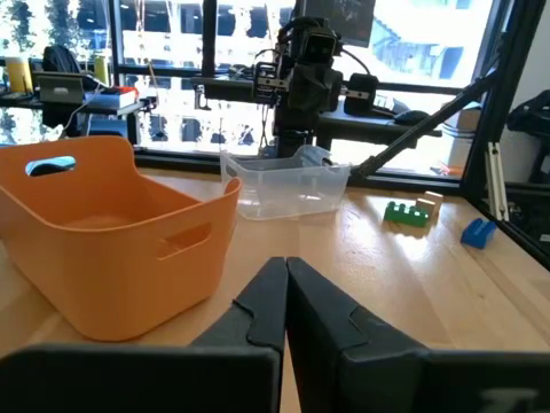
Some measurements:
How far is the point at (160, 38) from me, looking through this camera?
Approximately 315.0 centimeters.
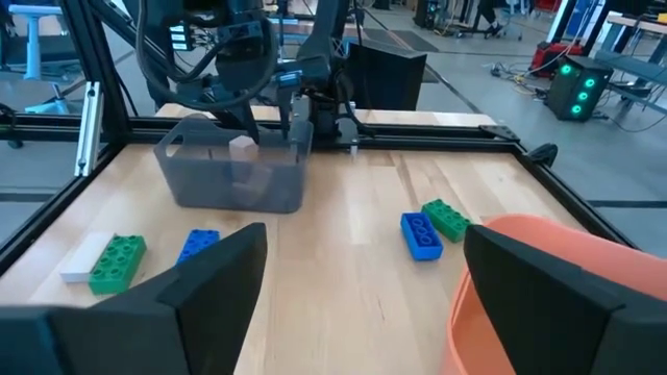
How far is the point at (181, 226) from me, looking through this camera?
Approximately 42.2 centimeters.
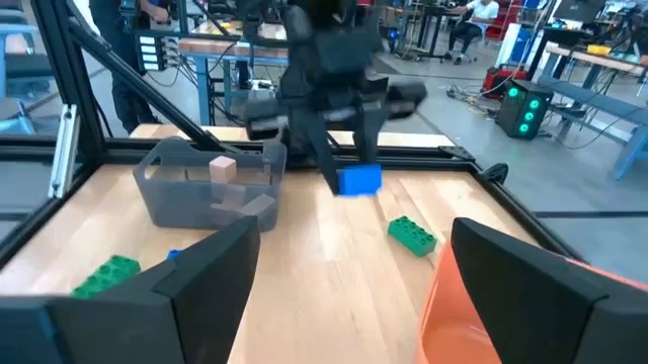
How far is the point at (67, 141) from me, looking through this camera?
Approximately 51.0 centimeters.
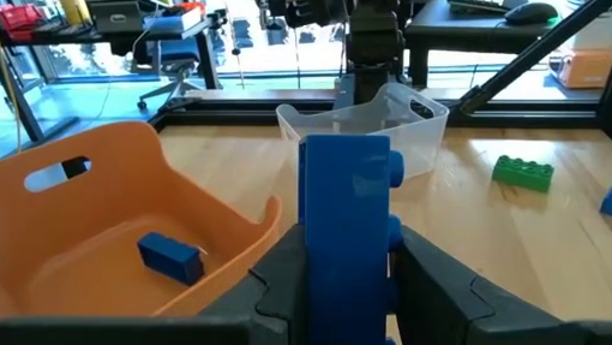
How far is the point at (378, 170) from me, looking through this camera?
Approximately 8.8 centimeters.
